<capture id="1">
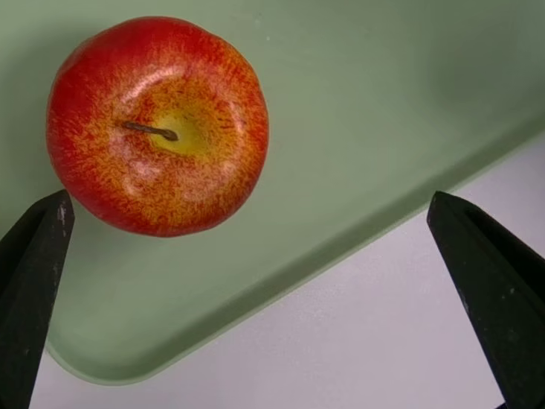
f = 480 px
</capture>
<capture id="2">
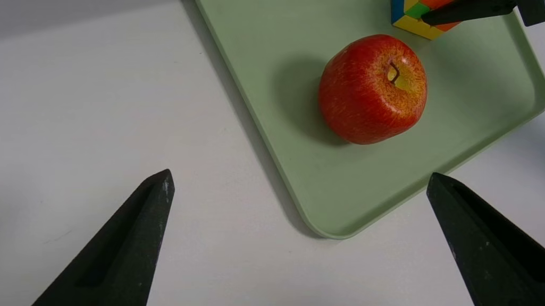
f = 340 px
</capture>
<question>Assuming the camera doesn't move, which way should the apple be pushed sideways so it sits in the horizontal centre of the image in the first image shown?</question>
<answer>right</answer>
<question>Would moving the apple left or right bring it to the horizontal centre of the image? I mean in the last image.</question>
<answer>left</answer>
